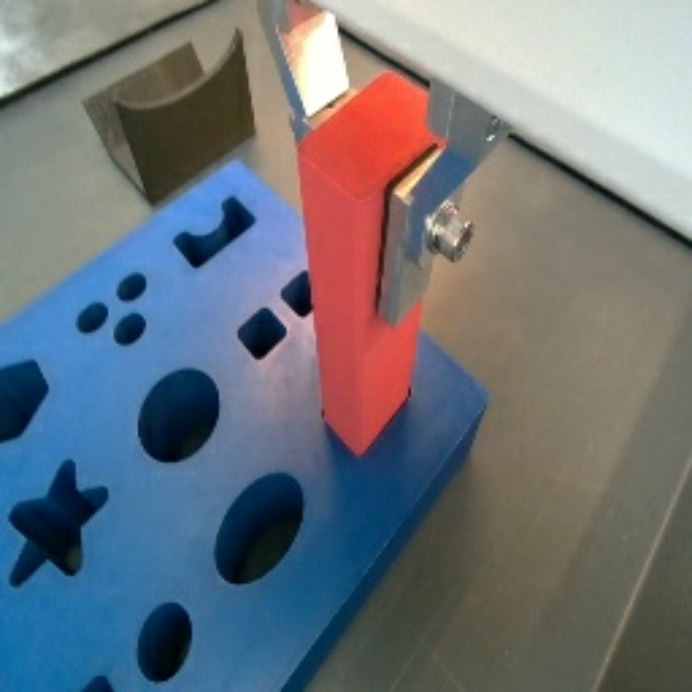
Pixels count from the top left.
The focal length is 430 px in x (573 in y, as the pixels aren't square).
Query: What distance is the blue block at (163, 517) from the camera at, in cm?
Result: 19.4 cm.
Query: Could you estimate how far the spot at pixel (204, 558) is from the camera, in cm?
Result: 18.6 cm.
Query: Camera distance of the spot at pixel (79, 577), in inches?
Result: 7.2 in.
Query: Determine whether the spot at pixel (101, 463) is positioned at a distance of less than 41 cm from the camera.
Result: Yes.
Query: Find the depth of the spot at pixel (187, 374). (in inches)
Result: 9.3 in.
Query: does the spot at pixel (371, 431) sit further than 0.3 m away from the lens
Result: No.
